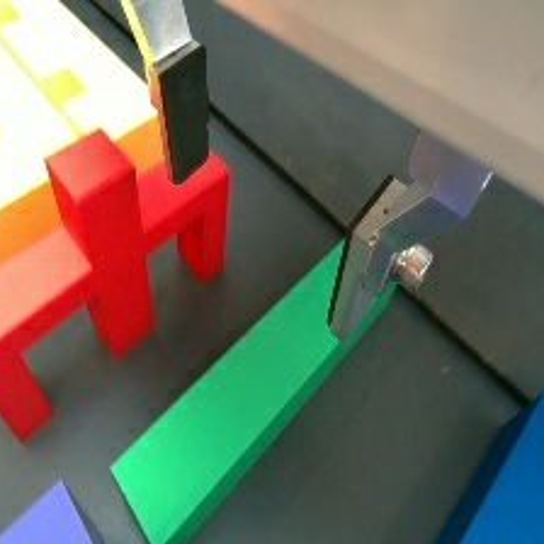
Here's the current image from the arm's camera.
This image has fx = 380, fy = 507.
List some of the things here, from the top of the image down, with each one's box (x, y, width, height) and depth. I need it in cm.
1. black plastic part: [153, 41, 56, 144], 12.9 cm
2. red block: [46, 131, 107, 226], 16.6 cm
3. red block: [138, 153, 93, 129], 22.3 cm

